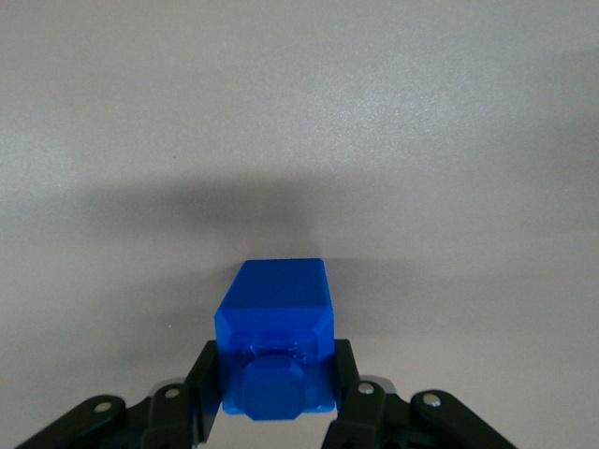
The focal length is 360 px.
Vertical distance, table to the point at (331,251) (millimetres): 0
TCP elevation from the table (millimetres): 54
